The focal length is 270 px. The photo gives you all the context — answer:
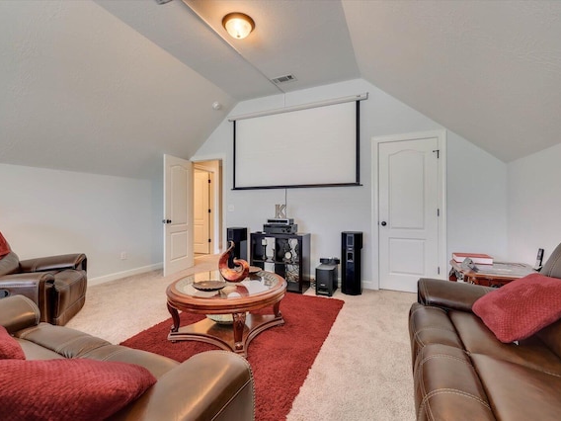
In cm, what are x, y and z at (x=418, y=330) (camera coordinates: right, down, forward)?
(73, 63, 146)

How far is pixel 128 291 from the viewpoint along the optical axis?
3.54 m

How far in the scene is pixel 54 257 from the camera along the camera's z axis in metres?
2.83

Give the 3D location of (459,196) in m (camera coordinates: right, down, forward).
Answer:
(2.18, -0.17, 3.38)

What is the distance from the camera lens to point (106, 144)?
11.8ft

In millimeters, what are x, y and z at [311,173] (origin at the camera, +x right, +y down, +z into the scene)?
(454, -548, 4047)

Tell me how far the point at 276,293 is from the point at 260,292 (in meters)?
0.12

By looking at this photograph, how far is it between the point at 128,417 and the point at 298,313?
87.7 inches

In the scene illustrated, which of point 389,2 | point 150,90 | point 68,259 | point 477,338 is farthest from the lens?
point 150,90

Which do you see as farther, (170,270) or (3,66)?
(170,270)

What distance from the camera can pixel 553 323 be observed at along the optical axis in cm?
127

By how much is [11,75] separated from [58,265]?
1.79 m

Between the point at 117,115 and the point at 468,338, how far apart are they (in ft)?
13.0

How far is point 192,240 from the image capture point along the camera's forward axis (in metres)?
4.92

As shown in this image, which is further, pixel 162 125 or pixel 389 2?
pixel 162 125

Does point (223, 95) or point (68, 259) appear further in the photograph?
point (223, 95)

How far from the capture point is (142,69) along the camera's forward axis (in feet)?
9.89

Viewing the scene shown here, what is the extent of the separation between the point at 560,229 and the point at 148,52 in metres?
4.09

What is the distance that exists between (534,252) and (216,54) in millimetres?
3806

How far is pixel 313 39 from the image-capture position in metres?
2.86

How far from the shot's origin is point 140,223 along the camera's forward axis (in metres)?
4.66

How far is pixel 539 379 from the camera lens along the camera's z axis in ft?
3.31

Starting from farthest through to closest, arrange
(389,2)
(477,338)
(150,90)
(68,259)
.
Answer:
(150,90)
(68,259)
(389,2)
(477,338)
